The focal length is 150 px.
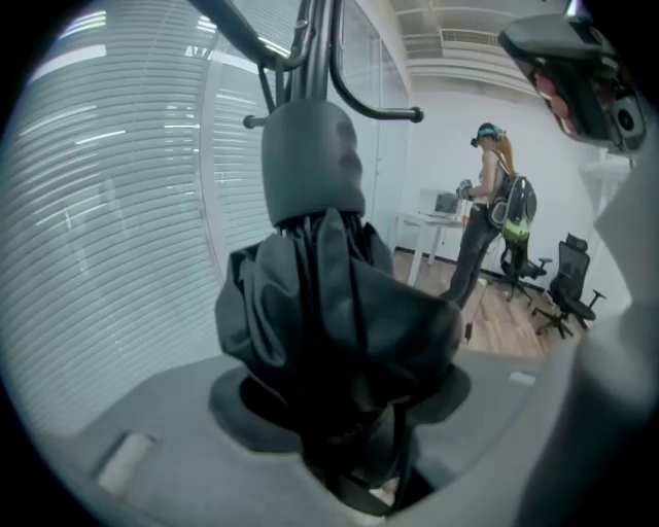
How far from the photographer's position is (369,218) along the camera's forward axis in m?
1.133

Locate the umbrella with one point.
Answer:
[330, 299]

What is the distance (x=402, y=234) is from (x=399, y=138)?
120.9 cm

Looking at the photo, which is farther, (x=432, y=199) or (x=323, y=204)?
(x=432, y=199)

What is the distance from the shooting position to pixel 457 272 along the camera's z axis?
1101mm

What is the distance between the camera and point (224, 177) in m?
0.341

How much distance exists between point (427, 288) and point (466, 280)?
55.3cm

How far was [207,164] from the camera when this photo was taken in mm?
292

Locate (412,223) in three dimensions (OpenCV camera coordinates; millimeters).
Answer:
(853, -409, 1518)

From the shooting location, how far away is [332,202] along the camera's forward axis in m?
0.092

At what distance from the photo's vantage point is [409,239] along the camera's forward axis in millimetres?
2031

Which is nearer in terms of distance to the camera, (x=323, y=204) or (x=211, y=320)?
(x=323, y=204)

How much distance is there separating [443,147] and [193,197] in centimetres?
259.6

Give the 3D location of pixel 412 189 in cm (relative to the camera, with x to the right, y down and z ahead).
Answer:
(109.5, -98.9, 186.8)

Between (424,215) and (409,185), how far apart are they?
2.307ft

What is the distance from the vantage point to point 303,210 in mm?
92

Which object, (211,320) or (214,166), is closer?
(214,166)

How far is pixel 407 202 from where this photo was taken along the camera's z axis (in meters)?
1.941
